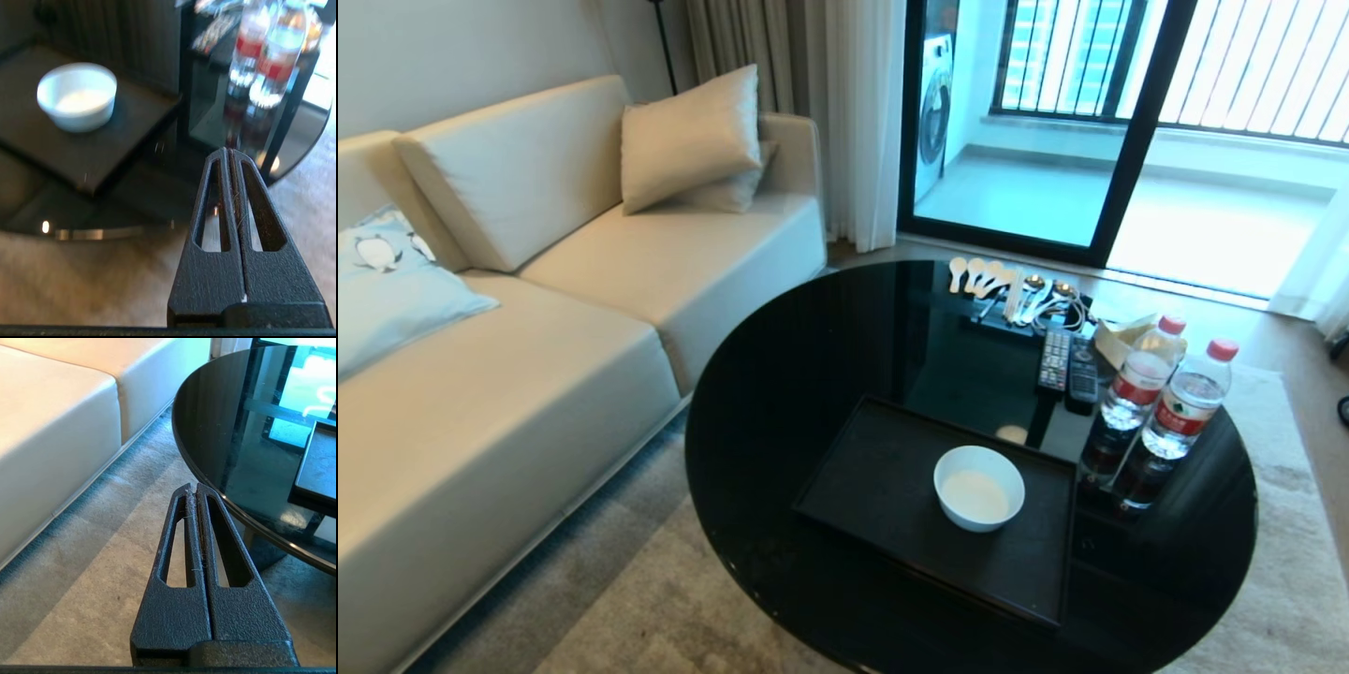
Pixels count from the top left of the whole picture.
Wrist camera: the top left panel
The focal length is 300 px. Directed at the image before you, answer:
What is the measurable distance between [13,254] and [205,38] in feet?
2.41

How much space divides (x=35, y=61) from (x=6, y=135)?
0.20 meters

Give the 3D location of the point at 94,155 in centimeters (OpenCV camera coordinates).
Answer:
(-10.8, -1.9, 46.6)

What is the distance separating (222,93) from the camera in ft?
1.88

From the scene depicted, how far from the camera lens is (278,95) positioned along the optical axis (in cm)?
52.8

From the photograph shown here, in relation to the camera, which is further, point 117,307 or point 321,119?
point 117,307

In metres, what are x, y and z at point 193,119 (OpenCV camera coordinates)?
(0.045, -0.084, 0.523)

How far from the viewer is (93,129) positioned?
499 millimetres

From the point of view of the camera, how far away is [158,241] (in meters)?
0.85

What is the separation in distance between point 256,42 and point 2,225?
0.48 metres

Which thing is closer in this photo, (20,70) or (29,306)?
(20,70)

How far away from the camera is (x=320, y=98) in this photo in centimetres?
56.1

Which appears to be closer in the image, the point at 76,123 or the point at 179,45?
the point at 76,123

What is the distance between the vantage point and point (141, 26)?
0.72 m

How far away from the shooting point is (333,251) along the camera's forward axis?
824 mm

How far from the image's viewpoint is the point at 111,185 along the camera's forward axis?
437 mm

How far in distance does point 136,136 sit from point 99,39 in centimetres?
32.0
